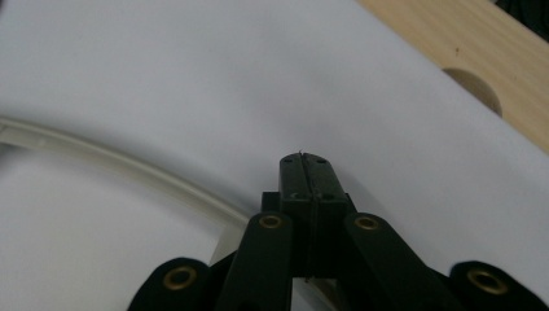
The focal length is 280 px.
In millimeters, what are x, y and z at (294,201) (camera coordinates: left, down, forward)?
(-6, 13, 77)

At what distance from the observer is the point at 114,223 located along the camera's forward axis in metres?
0.101

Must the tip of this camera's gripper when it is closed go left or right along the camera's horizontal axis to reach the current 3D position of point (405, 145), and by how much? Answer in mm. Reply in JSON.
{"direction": "right", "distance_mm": 56}

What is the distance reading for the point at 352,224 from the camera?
0.232 ft

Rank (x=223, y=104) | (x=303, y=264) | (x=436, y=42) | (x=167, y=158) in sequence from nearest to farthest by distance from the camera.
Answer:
(x=303, y=264), (x=167, y=158), (x=223, y=104), (x=436, y=42)

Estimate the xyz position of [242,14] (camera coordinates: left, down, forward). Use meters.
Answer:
(0.017, -0.077, 0.153)

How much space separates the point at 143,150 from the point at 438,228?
134 millimetres

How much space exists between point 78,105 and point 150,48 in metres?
0.044

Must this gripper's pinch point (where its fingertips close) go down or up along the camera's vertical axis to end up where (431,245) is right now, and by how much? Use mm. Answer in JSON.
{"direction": "down", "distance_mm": 34}

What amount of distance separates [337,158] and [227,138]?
0.052 m

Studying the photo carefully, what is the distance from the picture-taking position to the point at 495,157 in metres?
0.140

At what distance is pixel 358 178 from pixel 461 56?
0.406 feet

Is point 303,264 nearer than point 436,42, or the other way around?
point 303,264

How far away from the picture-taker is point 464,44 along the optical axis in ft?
0.609

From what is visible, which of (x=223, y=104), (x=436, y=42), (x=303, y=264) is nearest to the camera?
(x=303, y=264)

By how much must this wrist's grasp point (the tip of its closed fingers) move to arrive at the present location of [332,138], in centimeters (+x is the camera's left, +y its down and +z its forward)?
(-1.9, -1.5, 2.3)

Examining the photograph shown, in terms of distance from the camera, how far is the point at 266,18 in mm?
153

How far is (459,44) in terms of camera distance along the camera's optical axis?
185 mm

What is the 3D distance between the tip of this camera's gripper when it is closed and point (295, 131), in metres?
0.029

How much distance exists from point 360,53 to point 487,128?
0.076 m

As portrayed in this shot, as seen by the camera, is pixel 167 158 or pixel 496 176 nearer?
pixel 167 158

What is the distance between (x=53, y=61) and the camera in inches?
5.31

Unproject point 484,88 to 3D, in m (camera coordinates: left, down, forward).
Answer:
(-0.133, -0.042, 0.176)

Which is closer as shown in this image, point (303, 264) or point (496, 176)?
point (303, 264)

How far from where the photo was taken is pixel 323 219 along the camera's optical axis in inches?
3.03

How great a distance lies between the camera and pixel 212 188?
0.106 m
